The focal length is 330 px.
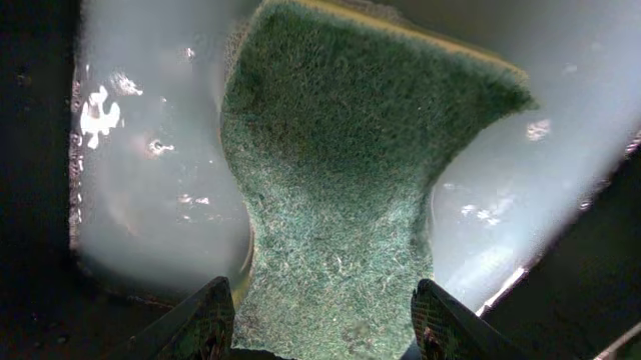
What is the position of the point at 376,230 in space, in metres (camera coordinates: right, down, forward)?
(0.018, 0.016, 0.106)

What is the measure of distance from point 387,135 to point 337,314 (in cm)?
6.9

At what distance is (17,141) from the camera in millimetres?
101

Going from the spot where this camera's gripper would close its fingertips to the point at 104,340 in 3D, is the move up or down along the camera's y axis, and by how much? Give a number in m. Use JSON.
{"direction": "down", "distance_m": 0.033}

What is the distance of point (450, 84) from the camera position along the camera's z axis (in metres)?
0.086

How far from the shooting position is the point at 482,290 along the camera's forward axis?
13.6 centimetres

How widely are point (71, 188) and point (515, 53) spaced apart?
153mm

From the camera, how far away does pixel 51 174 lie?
112 millimetres

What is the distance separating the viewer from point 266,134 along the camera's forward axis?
0.092 meters

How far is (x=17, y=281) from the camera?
0.121m

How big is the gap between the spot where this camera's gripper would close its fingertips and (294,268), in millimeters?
19

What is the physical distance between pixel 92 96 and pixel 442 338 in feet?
0.394

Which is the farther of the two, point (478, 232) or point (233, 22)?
point (478, 232)

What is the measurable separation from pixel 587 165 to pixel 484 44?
0.057 meters

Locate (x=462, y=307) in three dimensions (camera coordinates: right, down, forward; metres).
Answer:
(0.032, 0.029, 0.074)

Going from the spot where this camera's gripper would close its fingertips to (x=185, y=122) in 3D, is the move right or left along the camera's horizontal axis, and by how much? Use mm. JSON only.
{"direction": "left", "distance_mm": 43}

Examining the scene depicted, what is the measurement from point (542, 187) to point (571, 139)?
1.8cm

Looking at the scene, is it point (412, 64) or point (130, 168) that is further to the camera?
point (130, 168)

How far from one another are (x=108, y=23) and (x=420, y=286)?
114 mm

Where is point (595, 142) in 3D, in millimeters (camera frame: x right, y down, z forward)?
(88, -13, 104)

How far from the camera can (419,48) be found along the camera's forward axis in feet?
0.266

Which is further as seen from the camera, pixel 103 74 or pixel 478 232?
pixel 478 232

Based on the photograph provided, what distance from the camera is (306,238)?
0.107 meters

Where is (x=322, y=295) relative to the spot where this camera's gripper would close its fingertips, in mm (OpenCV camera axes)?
(1, 7, 21)

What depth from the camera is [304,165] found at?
9.6 centimetres
